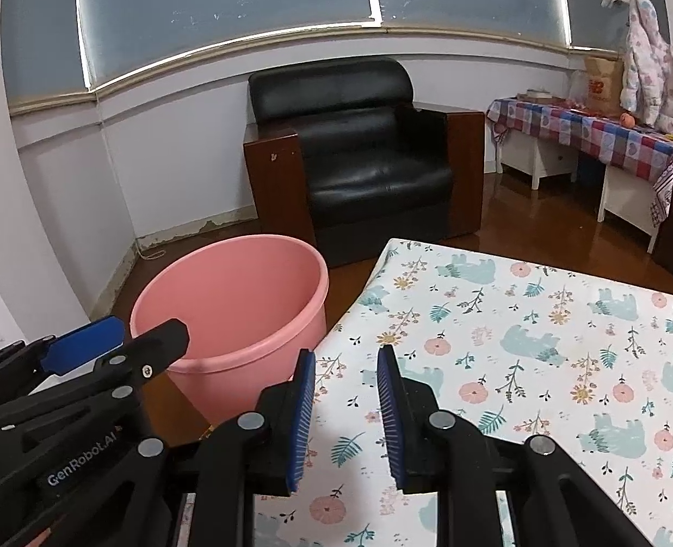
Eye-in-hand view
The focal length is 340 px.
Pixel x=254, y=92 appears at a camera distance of 1.39 m.
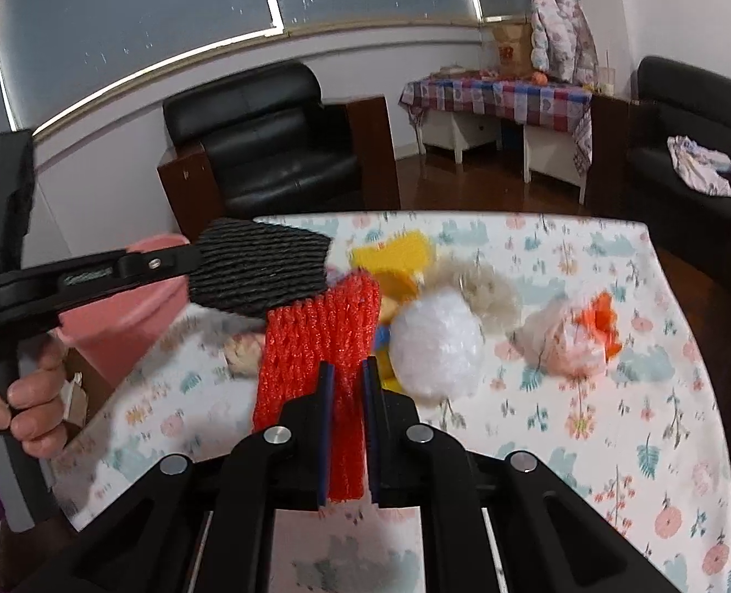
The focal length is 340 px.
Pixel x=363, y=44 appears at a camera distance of 1.62 m.
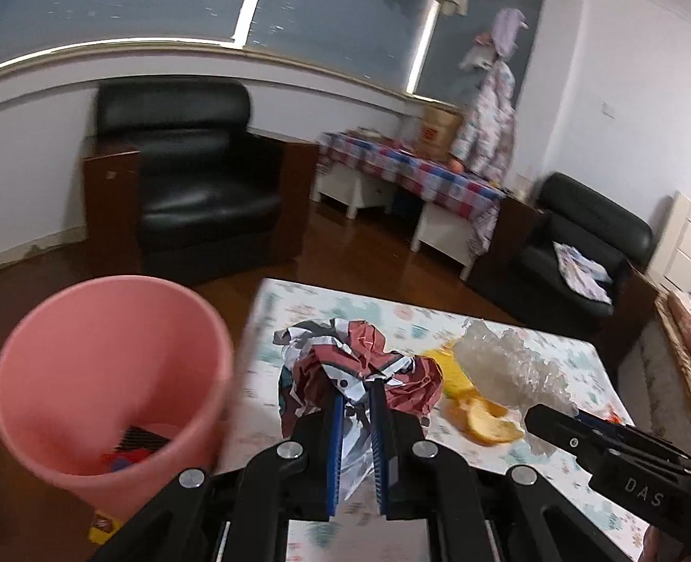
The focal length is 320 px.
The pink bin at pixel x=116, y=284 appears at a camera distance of 0.27 m.
